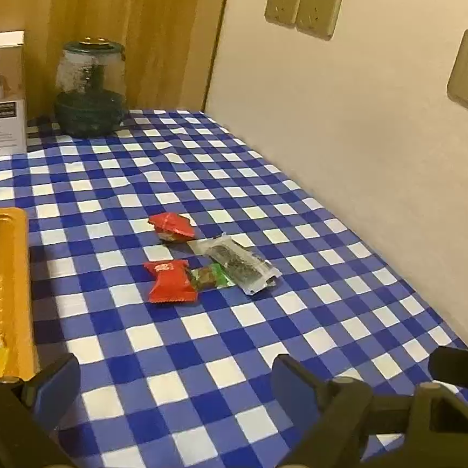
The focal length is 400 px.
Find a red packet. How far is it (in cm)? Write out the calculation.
Location: (174, 287)
Edges: (169, 260), (172, 302)
Apparent size = √((172 − 169)² + (302 − 260)²) = 42 px
Physical size ≈ 4.3 cm
Distance from the camera = focal length × physical size / apparent size = 400 × 4.3 / 42 = 41.0 cm
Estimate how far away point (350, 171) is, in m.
0.54
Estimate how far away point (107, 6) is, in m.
0.62
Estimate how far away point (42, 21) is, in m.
0.59
